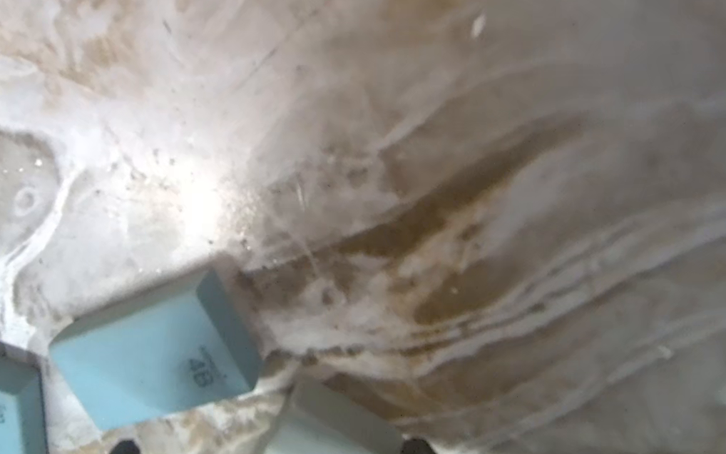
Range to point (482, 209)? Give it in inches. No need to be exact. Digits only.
3
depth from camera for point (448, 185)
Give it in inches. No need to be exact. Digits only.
3
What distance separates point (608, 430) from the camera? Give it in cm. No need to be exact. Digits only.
10
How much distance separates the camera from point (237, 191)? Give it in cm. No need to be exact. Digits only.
9
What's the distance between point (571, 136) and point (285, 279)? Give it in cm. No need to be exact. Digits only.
6
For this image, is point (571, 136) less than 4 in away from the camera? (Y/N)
Y
